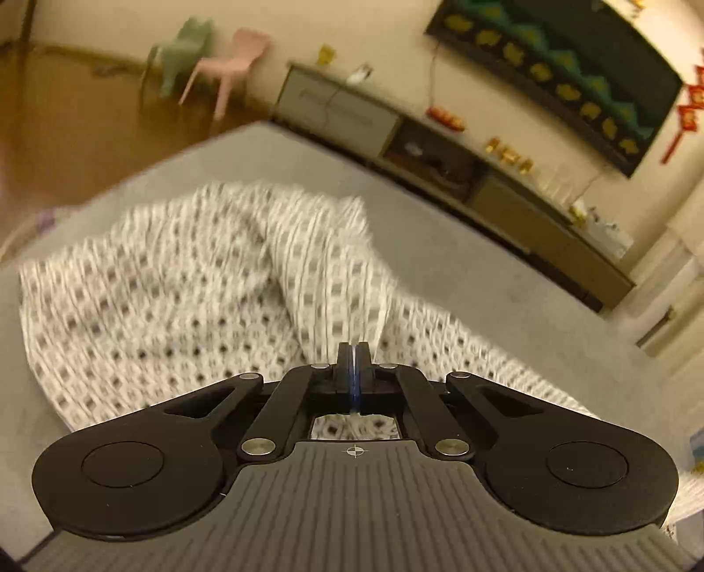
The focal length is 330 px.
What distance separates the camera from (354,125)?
1420 mm

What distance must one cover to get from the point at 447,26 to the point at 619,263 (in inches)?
64.47

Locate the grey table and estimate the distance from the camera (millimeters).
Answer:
[462,255], 479 millimeters

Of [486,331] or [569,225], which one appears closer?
[486,331]

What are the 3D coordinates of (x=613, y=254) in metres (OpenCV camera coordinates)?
(1.558, -0.144, 1.585)

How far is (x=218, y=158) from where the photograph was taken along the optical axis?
1.336 ft

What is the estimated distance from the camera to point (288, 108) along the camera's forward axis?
4.725 feet

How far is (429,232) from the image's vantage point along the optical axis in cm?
49.0

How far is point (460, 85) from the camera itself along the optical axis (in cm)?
145.8

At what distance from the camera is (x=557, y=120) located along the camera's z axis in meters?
1.394

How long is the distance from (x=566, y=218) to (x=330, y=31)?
1599 mm

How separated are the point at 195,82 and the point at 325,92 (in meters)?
1.001

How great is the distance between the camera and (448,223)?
0.539 metres

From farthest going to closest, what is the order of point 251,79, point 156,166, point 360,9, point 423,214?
point 251,79 → point 360,9 → point 423,214 → point 156,166

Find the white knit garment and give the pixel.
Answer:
(176,291)

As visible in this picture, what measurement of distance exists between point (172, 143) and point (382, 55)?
1149 mm

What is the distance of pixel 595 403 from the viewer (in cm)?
35.9

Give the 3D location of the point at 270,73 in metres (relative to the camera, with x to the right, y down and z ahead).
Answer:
(-0.536, -1.220, 1.644)

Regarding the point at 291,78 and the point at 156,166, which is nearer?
the point at 156,166
